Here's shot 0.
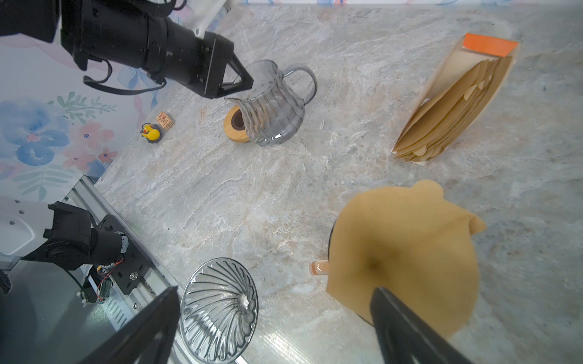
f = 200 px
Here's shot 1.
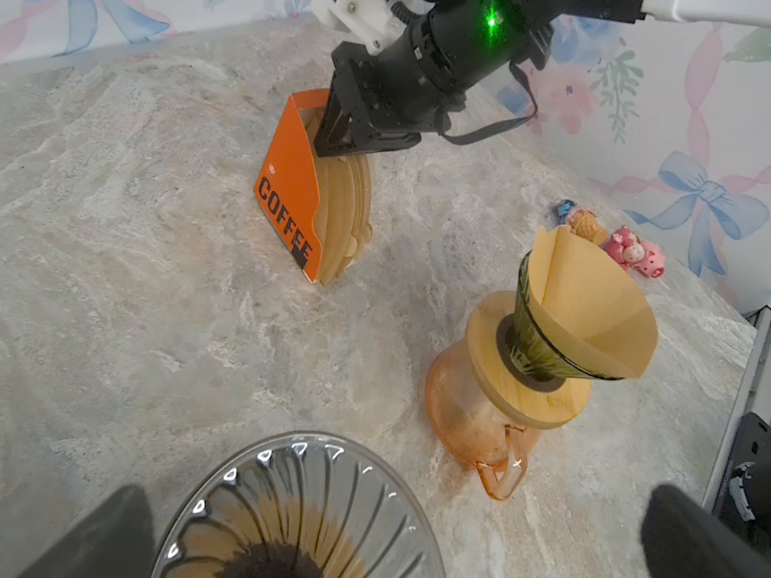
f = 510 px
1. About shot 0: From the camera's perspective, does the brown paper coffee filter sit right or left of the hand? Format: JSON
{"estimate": "right"}
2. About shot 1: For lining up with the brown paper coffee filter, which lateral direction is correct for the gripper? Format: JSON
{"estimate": "right"}
